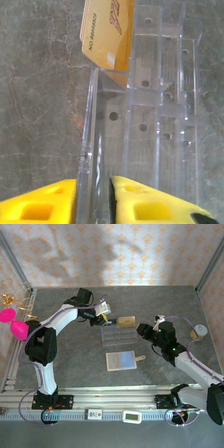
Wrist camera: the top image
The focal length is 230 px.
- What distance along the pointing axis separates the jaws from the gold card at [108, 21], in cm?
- About 8 centimetres.
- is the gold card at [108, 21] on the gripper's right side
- yep
